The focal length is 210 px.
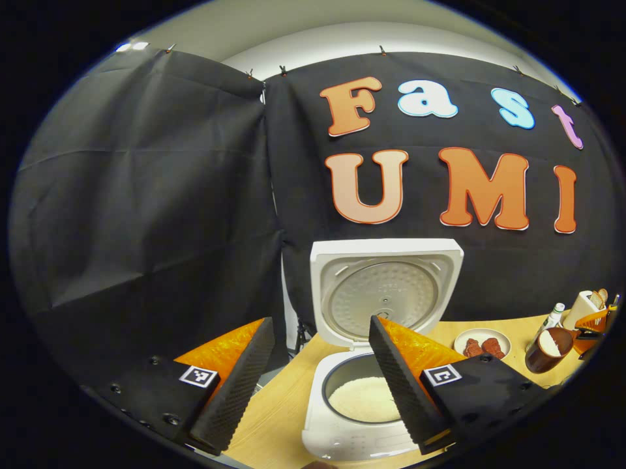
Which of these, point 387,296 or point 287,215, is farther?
point 287,215

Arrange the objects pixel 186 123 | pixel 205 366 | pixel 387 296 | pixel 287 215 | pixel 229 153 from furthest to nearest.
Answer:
pixel 287 215
pixel 229 153
pixel 186 123
pixel 387 296
pixel 205 366

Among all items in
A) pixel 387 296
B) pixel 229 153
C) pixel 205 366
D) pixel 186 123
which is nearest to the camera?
pixel 205 366

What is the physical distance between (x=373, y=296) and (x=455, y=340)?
1.476 feet

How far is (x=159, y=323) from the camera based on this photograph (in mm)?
461

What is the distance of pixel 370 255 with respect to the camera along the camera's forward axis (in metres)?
0.276

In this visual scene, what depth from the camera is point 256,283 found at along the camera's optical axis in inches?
35.79

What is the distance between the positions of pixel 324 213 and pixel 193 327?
0.778 metres

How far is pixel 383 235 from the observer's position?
778 mm

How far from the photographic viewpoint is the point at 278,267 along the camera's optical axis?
1.063 meters

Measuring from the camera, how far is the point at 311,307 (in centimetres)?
109.7

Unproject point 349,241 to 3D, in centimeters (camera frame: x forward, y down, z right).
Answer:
(30.7, 1.2, 5.4)

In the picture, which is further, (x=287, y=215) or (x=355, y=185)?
(x=287, y=215)

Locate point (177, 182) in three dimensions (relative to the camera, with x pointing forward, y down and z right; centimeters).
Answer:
(55.0, -19.2, -43.6)

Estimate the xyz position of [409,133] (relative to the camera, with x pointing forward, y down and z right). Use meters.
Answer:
(0.642, -0.438, 0.360)

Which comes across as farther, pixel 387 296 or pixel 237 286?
pixel 237 286

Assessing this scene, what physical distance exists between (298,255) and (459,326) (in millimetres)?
825

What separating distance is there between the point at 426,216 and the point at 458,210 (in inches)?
4.85

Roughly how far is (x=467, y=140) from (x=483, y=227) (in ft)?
1.167

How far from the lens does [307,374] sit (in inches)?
17.62

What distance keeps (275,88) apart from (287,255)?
1103 millimetres

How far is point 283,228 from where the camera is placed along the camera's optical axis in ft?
3.443

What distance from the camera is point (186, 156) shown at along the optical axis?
578 mm
